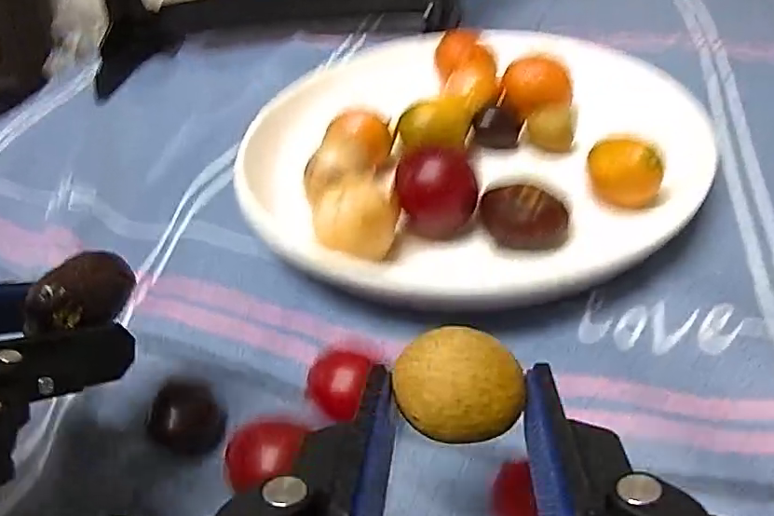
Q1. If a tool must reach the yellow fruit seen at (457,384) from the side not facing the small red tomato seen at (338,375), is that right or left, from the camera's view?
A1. right

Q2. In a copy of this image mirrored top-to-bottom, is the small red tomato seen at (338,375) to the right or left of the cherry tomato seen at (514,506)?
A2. left

